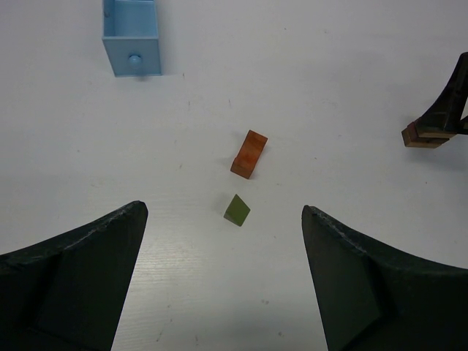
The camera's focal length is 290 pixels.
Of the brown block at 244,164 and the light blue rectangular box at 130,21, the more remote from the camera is the light blue rectangular box.
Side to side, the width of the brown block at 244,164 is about 1 inch.
